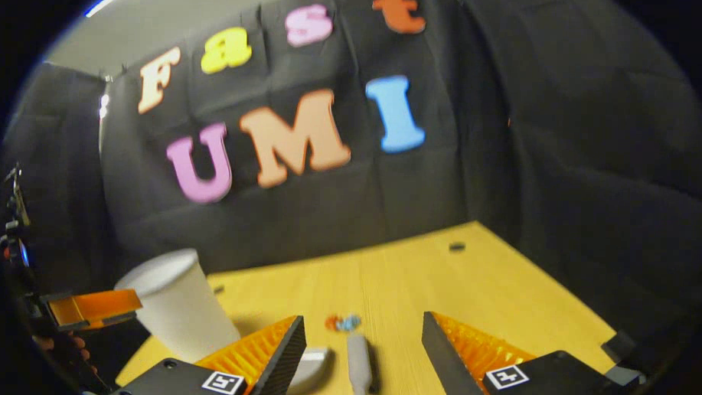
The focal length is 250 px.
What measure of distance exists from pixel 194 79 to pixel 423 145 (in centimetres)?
94.8

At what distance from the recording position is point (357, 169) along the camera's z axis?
3.009 feet

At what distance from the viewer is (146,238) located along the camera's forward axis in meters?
0.832

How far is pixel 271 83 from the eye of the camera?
2.683ft

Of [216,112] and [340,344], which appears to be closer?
[340,344]

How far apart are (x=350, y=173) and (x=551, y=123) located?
811 millimetres

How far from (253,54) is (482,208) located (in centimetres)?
118.4

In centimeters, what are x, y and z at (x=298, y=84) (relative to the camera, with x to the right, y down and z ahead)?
(-18.7, -47.7, 82.9)

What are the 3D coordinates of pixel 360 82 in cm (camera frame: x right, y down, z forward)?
(3.4, -50.0, 86.6)

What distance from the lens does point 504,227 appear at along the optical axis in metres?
1.017

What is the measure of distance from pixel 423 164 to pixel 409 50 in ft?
1.821

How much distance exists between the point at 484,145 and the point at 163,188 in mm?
1322

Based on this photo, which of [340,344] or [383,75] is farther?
[383,75]

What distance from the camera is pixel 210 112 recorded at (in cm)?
79.8

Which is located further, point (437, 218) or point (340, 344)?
point (437, 218)

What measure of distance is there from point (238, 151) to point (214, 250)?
0.474 meters

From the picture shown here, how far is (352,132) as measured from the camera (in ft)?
2.926

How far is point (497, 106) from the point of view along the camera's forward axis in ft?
2.928

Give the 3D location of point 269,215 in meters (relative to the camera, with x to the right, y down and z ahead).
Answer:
(-0.310, 0.070, 0.919)

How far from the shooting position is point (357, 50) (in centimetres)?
82.9

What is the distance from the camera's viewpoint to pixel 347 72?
0.847 metres
